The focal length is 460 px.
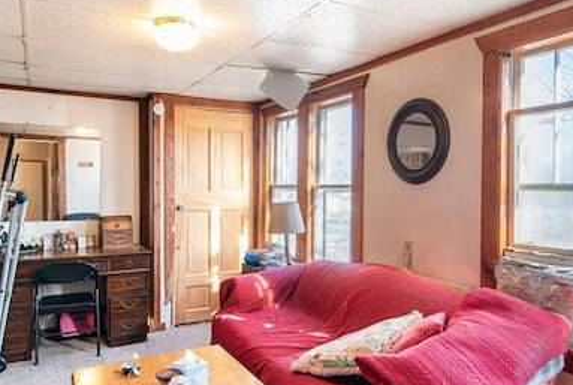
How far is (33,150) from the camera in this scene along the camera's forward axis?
13.3 ft

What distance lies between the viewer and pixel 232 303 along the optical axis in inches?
128

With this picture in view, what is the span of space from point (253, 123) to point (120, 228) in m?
1.72

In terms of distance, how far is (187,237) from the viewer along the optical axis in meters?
4.55

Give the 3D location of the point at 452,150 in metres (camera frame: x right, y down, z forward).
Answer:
(0.97, -0.24, 2.69)

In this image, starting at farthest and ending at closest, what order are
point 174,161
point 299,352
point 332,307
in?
point 174,161 → point 332,307 → point 299,352

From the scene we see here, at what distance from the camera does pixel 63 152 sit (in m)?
4.19

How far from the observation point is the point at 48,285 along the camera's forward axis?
391 cm

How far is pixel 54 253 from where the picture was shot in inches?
154

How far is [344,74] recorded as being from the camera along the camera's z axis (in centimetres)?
359

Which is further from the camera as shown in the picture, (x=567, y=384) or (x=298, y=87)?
(x=298, y=87)

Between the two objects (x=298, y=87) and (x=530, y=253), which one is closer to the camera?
(x=530, y=253)

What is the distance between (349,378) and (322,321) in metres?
0.90

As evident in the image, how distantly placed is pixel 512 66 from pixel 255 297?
85.7 inches

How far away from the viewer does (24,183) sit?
4016 millimetres

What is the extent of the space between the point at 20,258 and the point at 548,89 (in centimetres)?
382

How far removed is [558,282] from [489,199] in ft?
1.78

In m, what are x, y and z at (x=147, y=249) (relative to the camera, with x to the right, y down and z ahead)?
(-1.33, 0.54, 4.32)

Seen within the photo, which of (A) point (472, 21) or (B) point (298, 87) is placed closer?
(A) point (472, 21)

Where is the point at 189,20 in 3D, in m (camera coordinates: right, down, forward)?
(-0.53, -0.93, 2.44)

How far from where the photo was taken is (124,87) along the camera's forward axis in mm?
4138

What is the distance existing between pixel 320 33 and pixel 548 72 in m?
1.22

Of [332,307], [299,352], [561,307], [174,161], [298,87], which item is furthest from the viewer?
[174,161]
